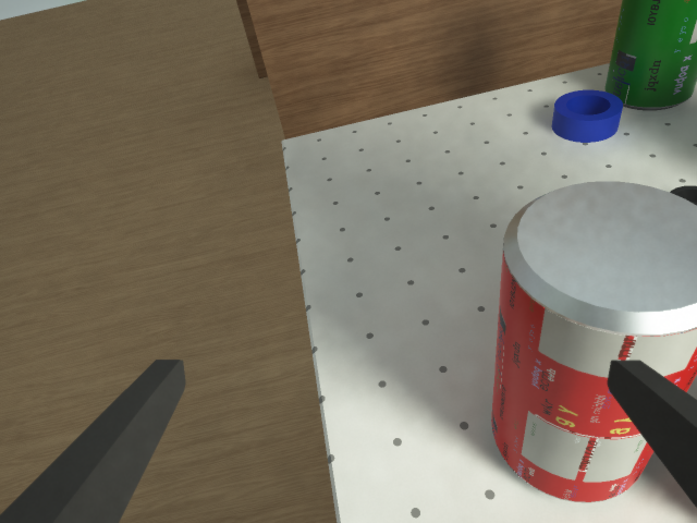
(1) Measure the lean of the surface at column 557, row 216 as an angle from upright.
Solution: 90 deg
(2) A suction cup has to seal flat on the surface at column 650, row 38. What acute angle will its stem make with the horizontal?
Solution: 0 deg
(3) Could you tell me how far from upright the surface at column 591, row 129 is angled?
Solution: 0 deg
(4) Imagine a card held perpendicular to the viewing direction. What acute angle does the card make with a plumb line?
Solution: 43 deg
